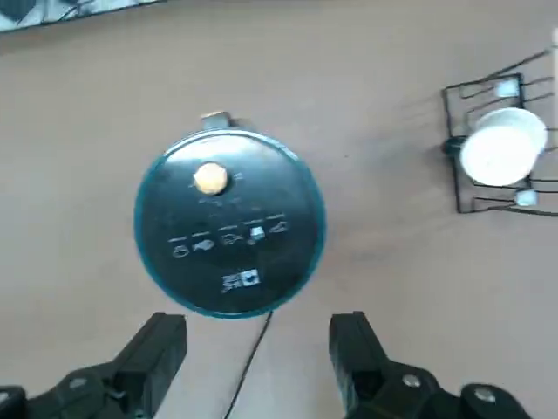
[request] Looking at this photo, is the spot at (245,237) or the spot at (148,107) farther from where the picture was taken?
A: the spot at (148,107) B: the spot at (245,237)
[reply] A
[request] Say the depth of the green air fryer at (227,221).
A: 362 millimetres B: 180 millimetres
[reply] A
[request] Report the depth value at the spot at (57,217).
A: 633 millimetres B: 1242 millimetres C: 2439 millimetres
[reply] A
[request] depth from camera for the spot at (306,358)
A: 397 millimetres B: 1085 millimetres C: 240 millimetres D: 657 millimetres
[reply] D
